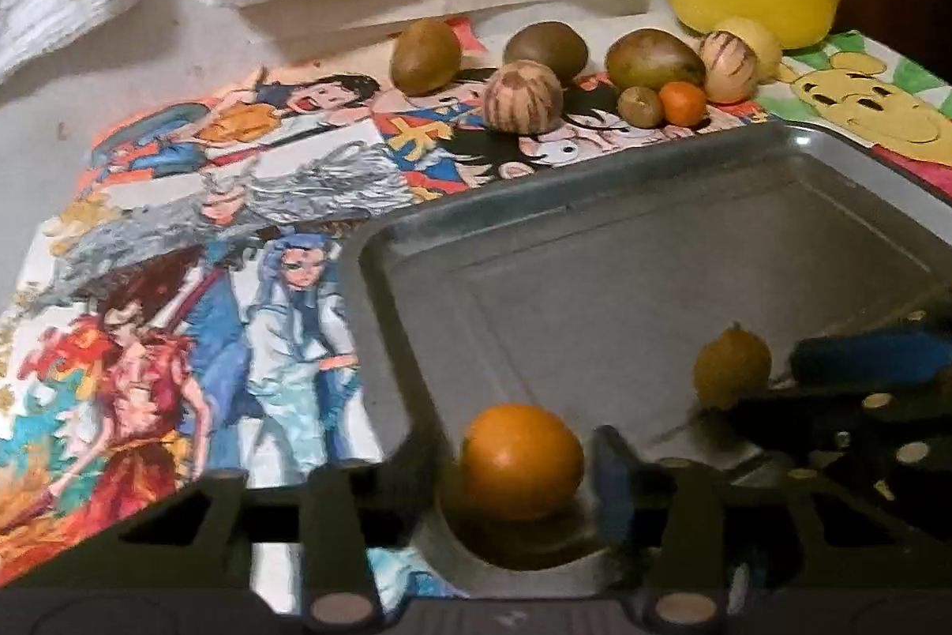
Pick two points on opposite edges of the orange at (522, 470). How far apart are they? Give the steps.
Real size ≈ 2.9 cm
Opposite edges: (522, 404), (522, 520)
Apparent size = 520 - 404 = 116 px
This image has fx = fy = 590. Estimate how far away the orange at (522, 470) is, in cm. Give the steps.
Distance = focal length · real size / apparent size = 590 · 2.9 / 116 = 14.8 cm
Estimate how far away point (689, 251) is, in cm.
26.2
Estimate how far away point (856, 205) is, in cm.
28.1
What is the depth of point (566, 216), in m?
0.289
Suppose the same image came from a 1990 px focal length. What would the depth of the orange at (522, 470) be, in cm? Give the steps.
Distance = focal length · real size / apparent size = 1990 · 2.9 / 116 = 49.8 cm
